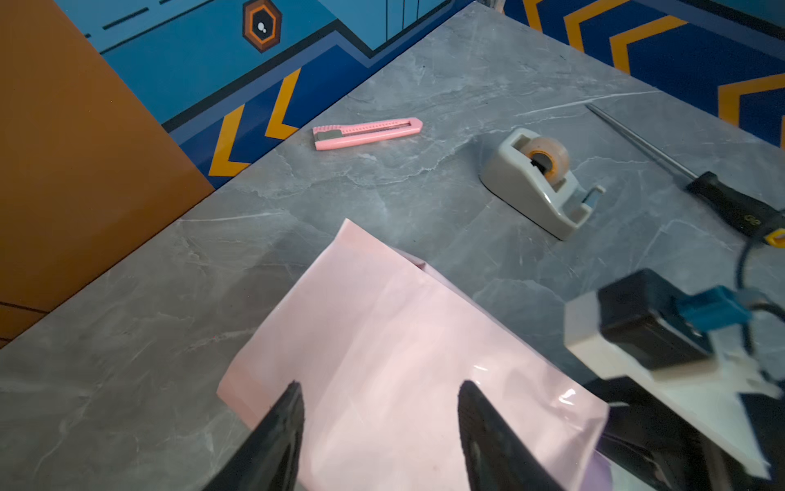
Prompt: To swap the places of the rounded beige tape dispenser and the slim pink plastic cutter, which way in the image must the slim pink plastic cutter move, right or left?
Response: right

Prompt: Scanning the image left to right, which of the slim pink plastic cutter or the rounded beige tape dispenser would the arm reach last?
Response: the rounded beige tape dispenser

